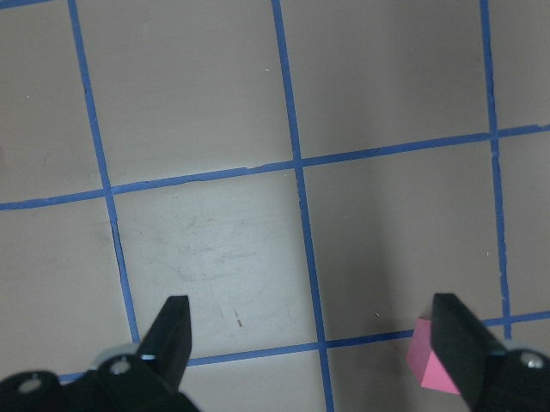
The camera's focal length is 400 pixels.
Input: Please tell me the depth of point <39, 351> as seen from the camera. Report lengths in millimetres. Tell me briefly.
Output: Measured from the camera, point <39, 351> is 523 mm away.
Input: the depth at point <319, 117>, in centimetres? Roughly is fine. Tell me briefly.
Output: The z-distance from the camera to point <319, 117> is 48 cm.
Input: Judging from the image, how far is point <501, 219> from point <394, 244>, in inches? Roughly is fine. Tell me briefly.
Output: Measured point to point, point <501, 219> and point <394, 244> are 5 in apart.
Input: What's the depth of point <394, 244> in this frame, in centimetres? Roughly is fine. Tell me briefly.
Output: Along the camera's viewing axis, point <394, 244> is 50 cm out.
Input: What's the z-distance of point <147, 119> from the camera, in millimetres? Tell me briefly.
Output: In camera coordinates, point <147, 119> has a depth of 485 mm.
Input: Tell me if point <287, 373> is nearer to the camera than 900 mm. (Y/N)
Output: Y
